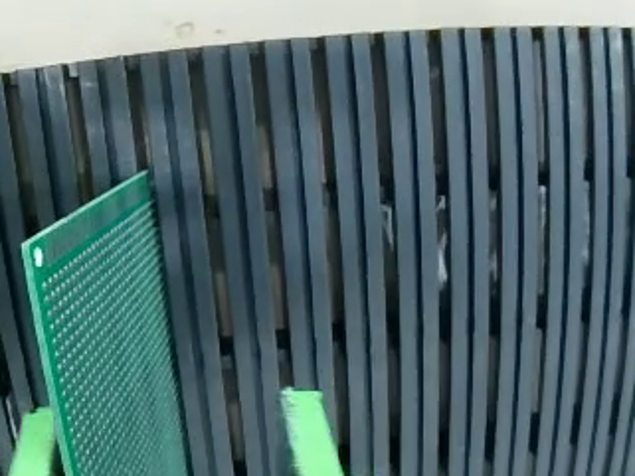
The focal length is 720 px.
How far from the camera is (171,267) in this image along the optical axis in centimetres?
18.5

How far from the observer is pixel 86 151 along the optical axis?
17.7 cm

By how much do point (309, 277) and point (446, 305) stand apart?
4.3 centimetres

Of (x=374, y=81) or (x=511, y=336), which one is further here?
(x=511, y=336)

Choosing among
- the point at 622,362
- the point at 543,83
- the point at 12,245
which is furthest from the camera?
the point at 622,362

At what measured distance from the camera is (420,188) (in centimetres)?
19.4

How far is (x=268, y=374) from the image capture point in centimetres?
19.6

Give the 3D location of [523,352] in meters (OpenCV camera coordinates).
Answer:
(0.063, 0.034, 0.210)

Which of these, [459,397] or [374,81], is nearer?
[374,81]

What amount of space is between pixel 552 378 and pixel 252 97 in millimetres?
125

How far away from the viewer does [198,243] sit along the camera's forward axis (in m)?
0.18

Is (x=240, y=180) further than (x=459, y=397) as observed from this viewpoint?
No

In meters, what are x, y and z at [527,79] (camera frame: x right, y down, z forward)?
(0.059, -0.044, 0.193)

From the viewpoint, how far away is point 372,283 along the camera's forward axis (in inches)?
7.72

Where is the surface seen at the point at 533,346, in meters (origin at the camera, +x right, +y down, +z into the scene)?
(0.067, 0.033, 0.214)

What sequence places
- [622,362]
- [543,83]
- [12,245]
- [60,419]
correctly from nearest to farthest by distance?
[60,419] → [12,245] → [543,83] → [622,362]

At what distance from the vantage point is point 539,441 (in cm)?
22.1

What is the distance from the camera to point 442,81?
19.1 cm

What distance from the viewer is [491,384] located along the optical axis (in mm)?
216

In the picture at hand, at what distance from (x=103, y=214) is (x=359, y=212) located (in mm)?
73

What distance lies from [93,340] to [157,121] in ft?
0.21

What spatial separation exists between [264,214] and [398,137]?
0.136 feet

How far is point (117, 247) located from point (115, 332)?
0.062 feet
